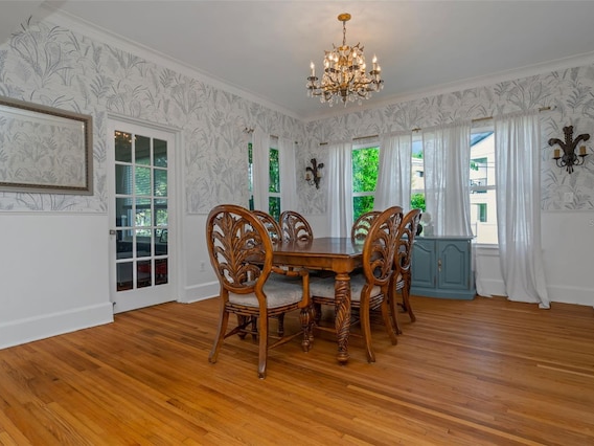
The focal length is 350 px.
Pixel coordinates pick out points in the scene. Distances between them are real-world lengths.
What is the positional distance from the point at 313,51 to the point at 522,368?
128 inches

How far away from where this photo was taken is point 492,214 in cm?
444

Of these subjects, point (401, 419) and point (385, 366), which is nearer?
point (401, 419)

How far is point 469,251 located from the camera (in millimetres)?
4094

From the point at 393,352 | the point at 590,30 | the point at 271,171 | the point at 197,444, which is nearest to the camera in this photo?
the point at 197,444

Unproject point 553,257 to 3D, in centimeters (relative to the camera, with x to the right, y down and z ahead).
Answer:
(290, 38, 402)

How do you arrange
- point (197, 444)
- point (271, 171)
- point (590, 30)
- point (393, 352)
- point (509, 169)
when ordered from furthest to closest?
point (271, 171) > point (509, 169) > point (590, 30) > point (393, 352) > point (197, 444)

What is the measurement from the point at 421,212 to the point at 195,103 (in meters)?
3.23

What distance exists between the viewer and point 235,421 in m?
1.61

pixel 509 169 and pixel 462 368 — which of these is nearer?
pixel 462 368

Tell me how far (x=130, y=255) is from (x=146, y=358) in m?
1.56

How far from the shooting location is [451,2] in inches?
110

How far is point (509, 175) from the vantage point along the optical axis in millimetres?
4121

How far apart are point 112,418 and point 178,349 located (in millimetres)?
888

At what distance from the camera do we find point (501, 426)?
156 centimetres

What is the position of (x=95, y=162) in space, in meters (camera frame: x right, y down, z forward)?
(-1.84, -0.55, 3.19)

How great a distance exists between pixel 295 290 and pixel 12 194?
2.30 metres

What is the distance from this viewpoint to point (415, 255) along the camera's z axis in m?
4.40

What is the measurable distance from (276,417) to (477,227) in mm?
3819

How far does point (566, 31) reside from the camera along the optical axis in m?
3.29

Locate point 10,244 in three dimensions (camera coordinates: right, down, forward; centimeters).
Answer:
(-218, 16, 265)

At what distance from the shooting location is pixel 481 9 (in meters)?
2.92

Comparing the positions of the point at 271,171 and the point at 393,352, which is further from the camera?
the point at 271,171
